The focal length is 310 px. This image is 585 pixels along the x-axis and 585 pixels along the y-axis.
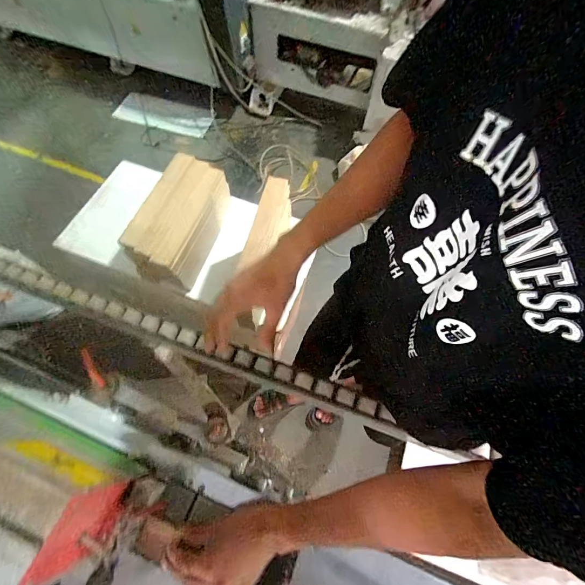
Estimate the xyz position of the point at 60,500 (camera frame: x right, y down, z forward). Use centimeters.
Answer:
(-22.5, 20.1, 29.9)

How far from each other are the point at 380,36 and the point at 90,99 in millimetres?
1937

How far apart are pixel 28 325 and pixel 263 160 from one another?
1.55m

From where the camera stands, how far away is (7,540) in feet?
0.92

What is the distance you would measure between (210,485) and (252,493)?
7.1cm

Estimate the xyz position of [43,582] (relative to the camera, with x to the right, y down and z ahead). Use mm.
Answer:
(-244, 284, 302)

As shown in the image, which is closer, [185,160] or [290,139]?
[185,160]

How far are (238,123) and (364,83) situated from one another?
86.8cm

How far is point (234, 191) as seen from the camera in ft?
6.12

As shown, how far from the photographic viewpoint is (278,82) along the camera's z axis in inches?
82.91

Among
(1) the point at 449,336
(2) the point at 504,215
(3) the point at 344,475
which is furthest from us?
(3) the point at 344,475

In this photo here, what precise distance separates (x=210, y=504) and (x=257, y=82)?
90.78 inches

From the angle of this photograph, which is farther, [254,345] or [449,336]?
[254,345]

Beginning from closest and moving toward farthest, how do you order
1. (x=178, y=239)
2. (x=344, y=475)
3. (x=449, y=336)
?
(x=449, y=336) → (x=178, y=239) → (x=344, y=475)

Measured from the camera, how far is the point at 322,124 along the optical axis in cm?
208.4

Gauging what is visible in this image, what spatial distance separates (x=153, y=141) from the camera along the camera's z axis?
6.869ft

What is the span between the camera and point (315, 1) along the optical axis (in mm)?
1716

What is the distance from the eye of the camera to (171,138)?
2.14m

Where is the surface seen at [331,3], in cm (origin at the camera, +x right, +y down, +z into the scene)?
(19.4, -147.5, 161.9)

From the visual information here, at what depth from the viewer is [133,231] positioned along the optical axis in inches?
28.74

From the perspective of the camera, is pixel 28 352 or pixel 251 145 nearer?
pixel 28 352

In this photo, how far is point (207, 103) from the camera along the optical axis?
93.28 inches

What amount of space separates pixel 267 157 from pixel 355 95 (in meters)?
0.70
